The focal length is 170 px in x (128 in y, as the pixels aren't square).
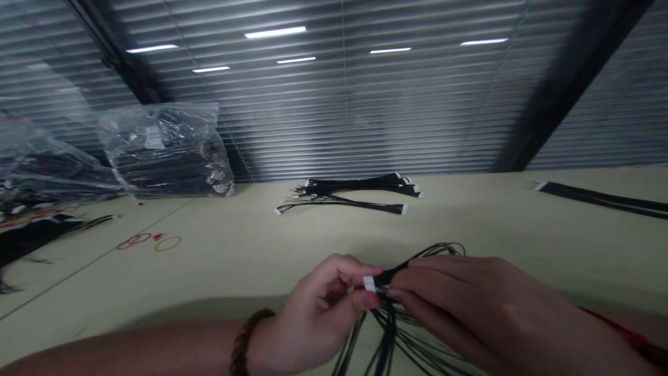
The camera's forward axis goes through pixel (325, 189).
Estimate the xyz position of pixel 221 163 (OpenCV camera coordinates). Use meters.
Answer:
(-0.300, -0.099, 0.480)

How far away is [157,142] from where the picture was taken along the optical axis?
45.1 centimetres

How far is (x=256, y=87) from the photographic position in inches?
18.08

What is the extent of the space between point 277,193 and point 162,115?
396 millimetres

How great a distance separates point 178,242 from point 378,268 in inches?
15.69

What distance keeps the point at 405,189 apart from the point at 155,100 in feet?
2.459

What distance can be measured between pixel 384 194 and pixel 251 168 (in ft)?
1.595

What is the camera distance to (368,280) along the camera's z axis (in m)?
0.142

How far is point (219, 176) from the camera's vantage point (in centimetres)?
48.2

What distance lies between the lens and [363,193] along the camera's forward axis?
0.460 metres

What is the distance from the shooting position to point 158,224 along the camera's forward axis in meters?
0.406

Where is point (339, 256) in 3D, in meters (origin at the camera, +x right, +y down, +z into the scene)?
(0.013, 0.081, 0.151)

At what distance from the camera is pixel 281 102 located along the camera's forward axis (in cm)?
49.1

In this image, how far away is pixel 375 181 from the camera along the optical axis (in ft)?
1.706

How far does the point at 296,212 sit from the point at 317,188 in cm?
13.9

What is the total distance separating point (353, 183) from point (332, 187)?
0.230ft

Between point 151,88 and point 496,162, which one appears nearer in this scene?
point 151,88

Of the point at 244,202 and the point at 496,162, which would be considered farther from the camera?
the point at 496,162

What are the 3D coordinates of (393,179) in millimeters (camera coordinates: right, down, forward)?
(215, -42, 521)

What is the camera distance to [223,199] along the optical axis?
488mm
